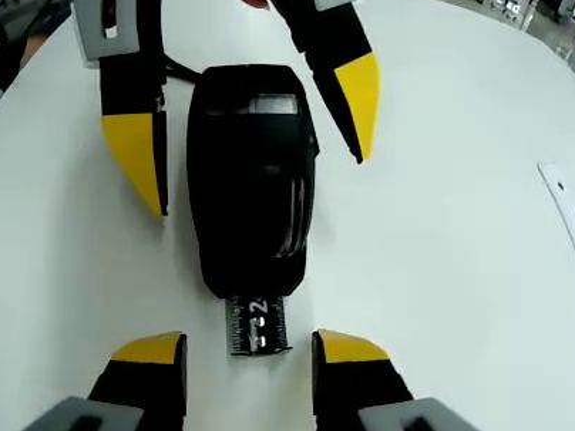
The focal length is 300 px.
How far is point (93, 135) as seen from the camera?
189 mm

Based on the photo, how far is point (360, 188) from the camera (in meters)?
0.185

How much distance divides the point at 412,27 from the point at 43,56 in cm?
51.2

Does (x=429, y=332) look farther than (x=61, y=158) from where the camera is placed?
No

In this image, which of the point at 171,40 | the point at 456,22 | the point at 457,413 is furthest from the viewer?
the point at 456,22

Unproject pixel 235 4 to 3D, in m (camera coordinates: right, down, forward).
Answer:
(-0.063, -0.281, 0.329)

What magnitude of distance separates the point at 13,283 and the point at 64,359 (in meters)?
0.063

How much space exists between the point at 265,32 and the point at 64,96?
0.728 ft

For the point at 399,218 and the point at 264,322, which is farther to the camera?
the point at 399,218

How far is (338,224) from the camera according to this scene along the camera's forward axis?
0.170 m

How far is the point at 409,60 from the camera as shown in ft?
0.922

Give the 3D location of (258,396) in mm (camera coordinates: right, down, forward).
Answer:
(-11, 83, 120)

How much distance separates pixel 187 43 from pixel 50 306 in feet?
0.901

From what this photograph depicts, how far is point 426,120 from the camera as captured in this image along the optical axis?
228 millimetres

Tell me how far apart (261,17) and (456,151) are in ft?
0.876

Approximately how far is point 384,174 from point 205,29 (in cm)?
25.5

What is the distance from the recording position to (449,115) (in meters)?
0.236

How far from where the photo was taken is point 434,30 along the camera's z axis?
34.9 cm

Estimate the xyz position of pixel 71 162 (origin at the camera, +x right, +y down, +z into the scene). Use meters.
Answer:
(-0.154, -0.036, 0.175)

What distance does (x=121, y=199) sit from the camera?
164 millimetres

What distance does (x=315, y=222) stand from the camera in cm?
17.0

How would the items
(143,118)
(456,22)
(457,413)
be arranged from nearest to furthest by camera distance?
(143,118) < (457,413) < (456,22)
